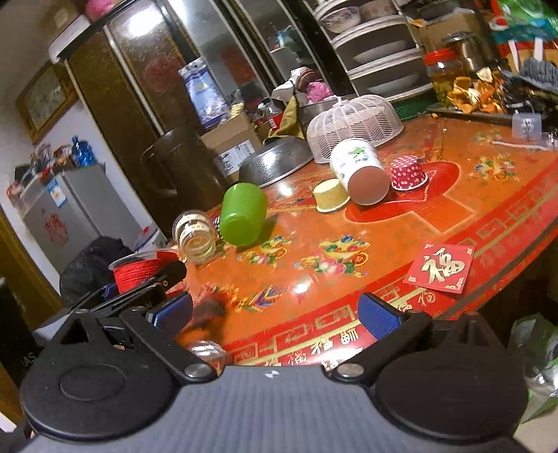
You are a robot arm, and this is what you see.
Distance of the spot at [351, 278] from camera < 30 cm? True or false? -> true
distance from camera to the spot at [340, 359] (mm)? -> 159 mm
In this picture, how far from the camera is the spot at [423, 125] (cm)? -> 46.3 cm
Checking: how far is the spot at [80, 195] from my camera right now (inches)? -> 49.5 in
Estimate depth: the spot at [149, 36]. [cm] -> 97.9 cm
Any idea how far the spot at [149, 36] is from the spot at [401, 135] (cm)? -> 137.0 cm
